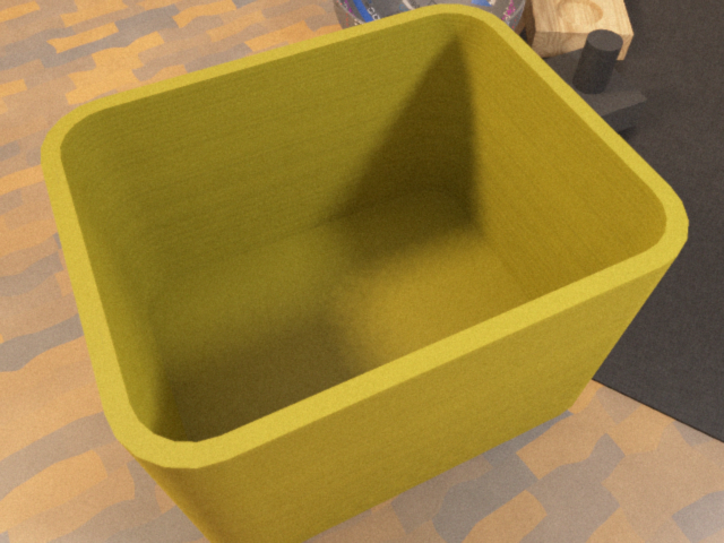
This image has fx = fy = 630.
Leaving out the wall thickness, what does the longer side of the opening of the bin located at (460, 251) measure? Roughly 232 mm.
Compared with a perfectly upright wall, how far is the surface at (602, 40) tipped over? Roughly 90°.
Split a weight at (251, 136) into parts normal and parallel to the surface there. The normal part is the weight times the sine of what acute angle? Roughly 0°.
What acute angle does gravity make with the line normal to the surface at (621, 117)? Roughly 90°.
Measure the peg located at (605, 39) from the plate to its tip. Roughly 41 mm.
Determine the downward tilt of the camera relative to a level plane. Roughly 55°.
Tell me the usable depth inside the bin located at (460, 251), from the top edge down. Roughly 147 mm.
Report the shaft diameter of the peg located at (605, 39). Roughly 27 mm.
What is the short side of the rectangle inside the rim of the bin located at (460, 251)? Roughly 182 mm.
